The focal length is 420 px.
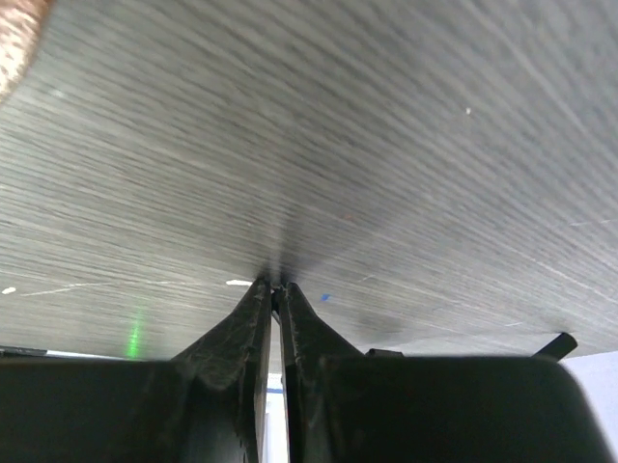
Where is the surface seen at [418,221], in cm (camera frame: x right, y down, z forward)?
(2.9, -0.3, 11.3)

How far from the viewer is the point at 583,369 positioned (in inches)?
13.50

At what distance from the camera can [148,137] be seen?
7.6 cm

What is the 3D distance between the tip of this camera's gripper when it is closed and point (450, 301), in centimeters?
7.9

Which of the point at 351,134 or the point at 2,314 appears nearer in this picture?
the point at 351,134

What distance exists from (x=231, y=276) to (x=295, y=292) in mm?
26

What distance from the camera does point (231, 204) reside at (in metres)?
0.10

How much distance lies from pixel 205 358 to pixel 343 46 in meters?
0.06

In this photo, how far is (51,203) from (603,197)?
5.26 inches

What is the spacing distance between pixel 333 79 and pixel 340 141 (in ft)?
0.05

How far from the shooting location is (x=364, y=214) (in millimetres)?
108

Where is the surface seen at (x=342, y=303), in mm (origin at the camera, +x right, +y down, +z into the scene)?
(14, 30, 174)

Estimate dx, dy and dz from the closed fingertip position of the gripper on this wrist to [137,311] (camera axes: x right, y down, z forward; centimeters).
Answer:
(-5.8, 1.3, 1.9)

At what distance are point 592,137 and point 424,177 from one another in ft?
0.11

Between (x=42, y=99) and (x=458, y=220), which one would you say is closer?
(x=42, y=99)

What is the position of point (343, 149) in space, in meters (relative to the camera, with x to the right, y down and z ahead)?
(0.007, -0.016, 0.084)

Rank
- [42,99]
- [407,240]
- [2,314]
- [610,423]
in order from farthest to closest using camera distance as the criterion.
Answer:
[610,423] > [2,314] > [407,240] > [42,99]

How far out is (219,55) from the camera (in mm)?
61

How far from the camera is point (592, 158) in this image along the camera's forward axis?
0.303ft

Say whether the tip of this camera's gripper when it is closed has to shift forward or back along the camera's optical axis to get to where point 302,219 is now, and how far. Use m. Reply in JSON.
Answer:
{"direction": "back", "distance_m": 0.040}

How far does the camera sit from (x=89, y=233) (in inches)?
4.25

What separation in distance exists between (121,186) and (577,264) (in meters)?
0.15

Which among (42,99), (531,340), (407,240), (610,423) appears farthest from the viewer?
(610,423)

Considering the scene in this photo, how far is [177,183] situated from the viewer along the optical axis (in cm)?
9.0

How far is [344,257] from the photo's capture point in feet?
0.43

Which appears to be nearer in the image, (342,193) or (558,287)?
(342,193)

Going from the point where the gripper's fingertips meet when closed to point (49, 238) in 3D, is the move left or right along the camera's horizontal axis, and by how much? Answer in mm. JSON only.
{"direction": "left", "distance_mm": 58}
